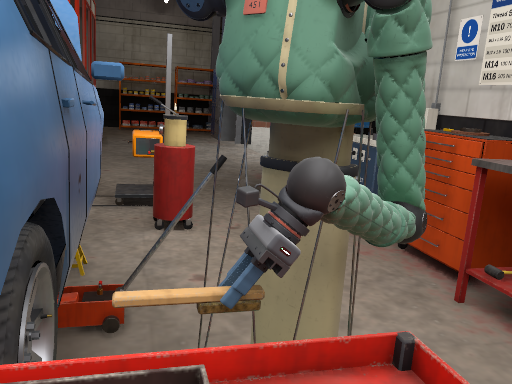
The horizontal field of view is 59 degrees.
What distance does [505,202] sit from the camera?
114.48 inches

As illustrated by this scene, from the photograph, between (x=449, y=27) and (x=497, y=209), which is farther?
(x=449, y=27)

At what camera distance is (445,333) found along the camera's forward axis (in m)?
2.355

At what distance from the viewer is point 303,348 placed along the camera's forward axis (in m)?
0.551

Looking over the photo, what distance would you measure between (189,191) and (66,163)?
2.486m

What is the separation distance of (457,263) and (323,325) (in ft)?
6.631

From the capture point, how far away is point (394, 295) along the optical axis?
2786 mm

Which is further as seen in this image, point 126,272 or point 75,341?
point 126,272

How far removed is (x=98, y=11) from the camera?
1253.0 cm

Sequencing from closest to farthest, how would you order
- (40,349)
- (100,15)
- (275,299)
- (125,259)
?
(40,349) → (275,299) → (125,259) → (100,15)

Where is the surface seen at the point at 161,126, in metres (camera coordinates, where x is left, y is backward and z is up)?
(0.774, -3.683, 0.536)

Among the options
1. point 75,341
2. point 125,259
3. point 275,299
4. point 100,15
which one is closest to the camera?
point 275,299

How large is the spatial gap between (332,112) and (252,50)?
22.8 cm

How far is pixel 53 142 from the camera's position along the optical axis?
3.653ft

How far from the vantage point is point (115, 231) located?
365.0 cm

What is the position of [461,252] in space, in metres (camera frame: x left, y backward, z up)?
(-1.344, -2.942, -0.396)

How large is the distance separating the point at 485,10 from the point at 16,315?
378.5 centimetres

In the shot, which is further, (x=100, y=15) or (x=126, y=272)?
(x=100, y=15)

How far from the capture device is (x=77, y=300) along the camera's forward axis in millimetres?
2184

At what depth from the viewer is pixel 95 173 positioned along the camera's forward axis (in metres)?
2.412

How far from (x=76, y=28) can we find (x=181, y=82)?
999.9cm

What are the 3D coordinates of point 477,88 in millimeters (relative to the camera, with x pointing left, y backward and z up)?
(-1733, -3520, 810)

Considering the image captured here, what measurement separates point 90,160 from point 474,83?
9.768ft
